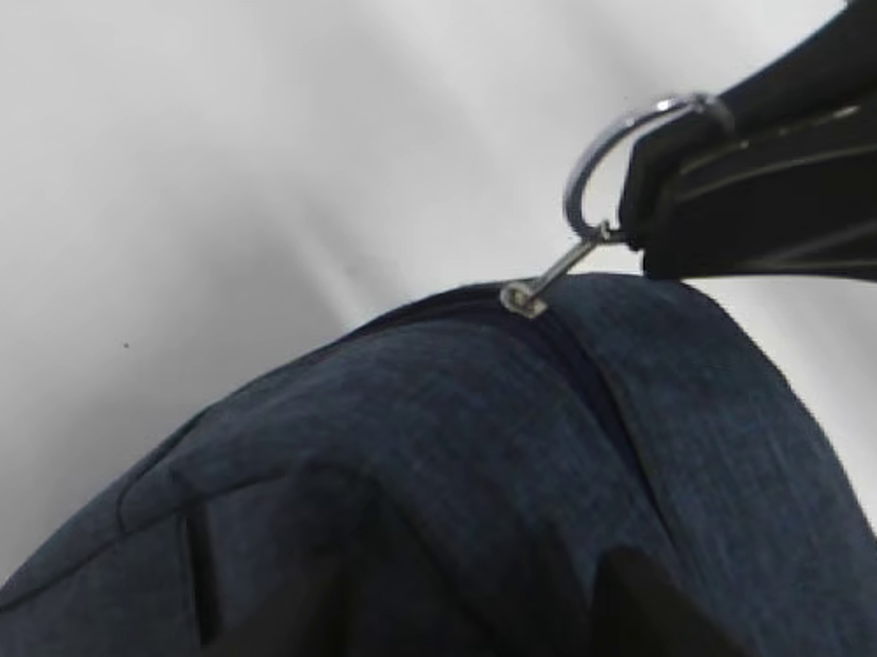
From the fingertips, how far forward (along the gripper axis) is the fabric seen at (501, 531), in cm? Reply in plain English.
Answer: Along where the gripper points, the separation between its tips and the fabric seen at (501, 531) is 1.7 cm.
